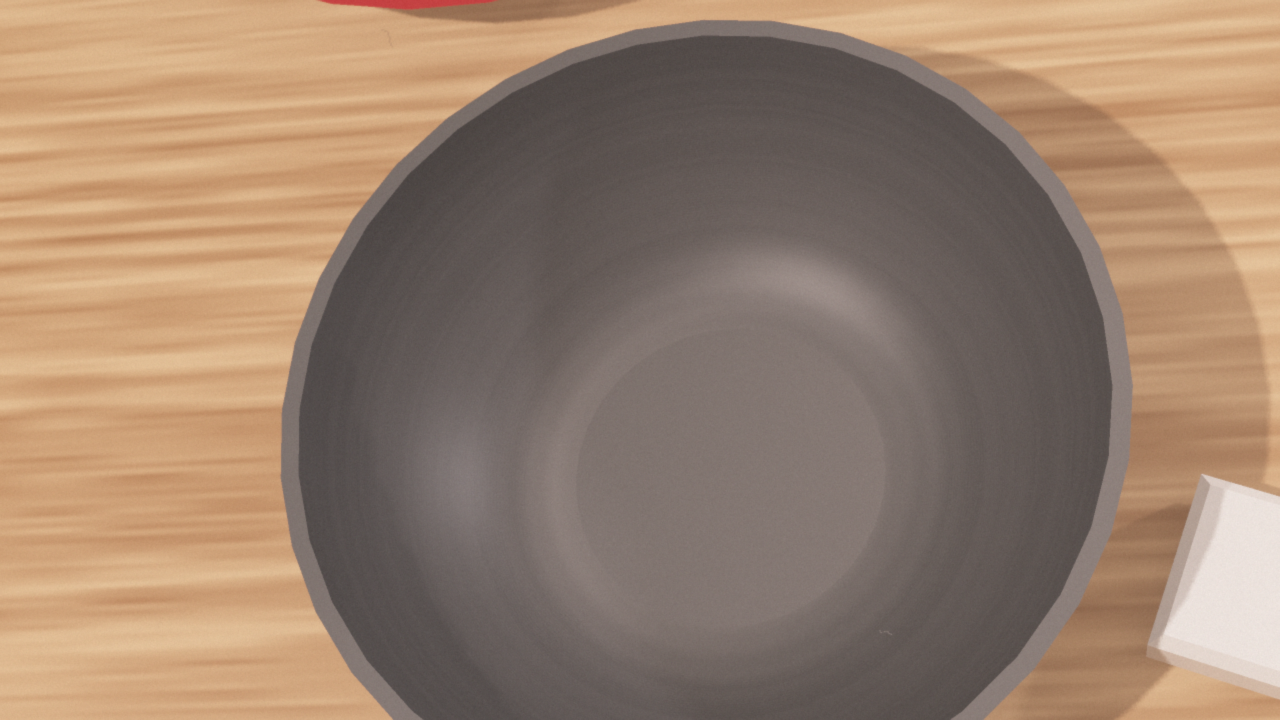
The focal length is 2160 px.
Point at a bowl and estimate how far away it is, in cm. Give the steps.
Pixel: (708, 395)
Edge pixels: (290, 369), (1130, 369)
Span in the image = 1130 - 290 = 840 px
Physical span ≈ 13.4 cm
Depth = focal length * physical span / span in the image = 2160 * 13.4 / 840 = 34.5 cm
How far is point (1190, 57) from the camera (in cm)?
38.9
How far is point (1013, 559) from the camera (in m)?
0.342
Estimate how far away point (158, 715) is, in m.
0.381
